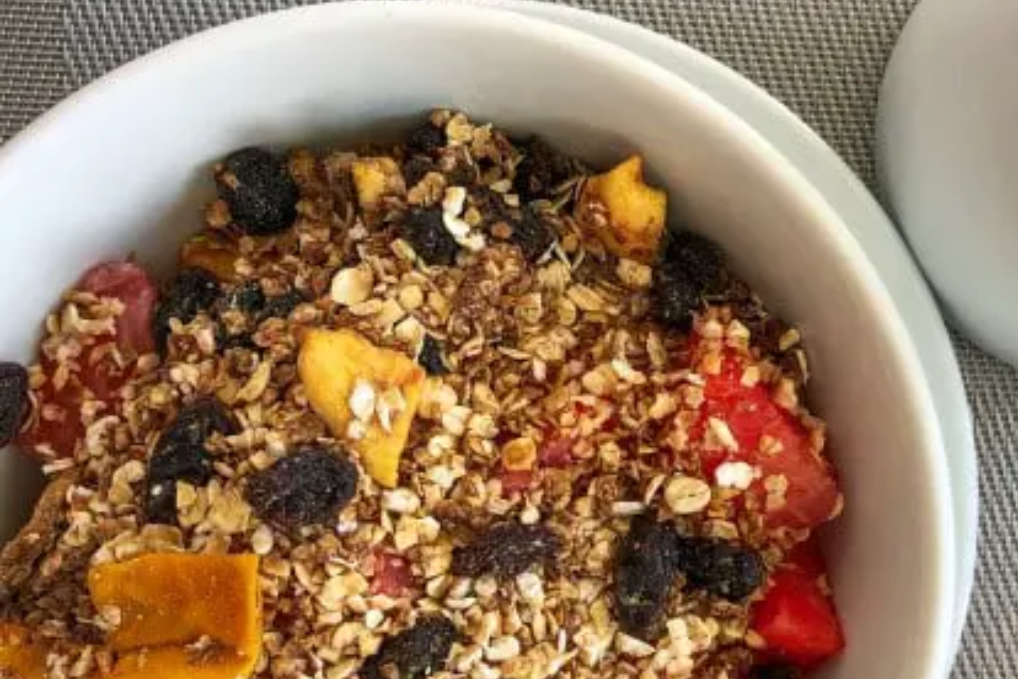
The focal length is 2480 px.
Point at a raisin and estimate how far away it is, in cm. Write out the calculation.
Location: (645, 576)
Edge pixels: (640, 638), (652, 517)
Size in pixels = sqrt((652 - 640)^2 + (638 - 517)^2) = 122 px
Real size: about 1.5 cm
Depth = focal length * real size / size in pixels = 2480 * 1.5 / 122 = 30.5 cm
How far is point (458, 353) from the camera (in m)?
0.302
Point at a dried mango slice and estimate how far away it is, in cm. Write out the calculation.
Location: (183, 623)
Edge pixels: (92, 596), (259, 645)
Size in pixels = sqrt((259 - 92)^2 + (645 - 596)^2) = 174 px
Real size: about 2.0 cm
Depth = focal length * real size / size in pixels = 2480 * 2.0 / 174 = 28.5 cm
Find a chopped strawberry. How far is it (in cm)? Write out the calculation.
Location: (94, 362)
Edge pixels: (43, 456), (143, 271)
Size in pixels = sqrt((143 - 43)^2 + (456 - 271)^2) = 210 px
Real size: about 2.6 cm
Depth = focal length * real size / size in pixels = 2480 * 2.6 / 210 = 30.7 cm
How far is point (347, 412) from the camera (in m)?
0.294
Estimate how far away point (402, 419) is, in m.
0.294
